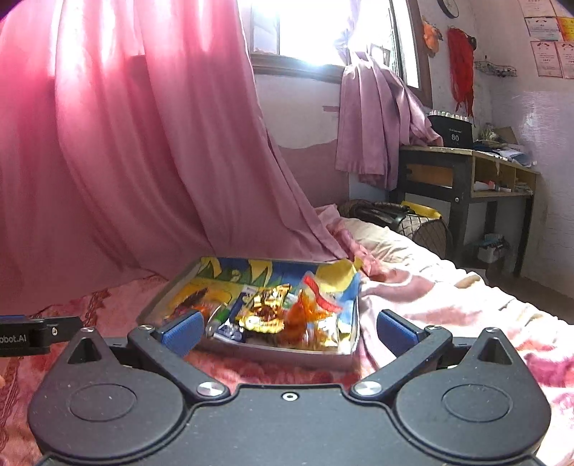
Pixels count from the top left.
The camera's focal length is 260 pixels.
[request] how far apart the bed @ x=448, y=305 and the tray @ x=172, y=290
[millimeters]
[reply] Around 531mm.
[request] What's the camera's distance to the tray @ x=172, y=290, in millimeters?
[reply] Around 515mm.
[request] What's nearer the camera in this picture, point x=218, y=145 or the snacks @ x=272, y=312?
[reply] The snacks @ x=272, y=312.
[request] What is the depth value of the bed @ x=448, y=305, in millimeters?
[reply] Around 397mm.
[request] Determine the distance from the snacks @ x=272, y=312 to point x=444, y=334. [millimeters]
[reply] Around 334mm.
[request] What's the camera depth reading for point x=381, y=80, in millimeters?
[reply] Around 820mm.
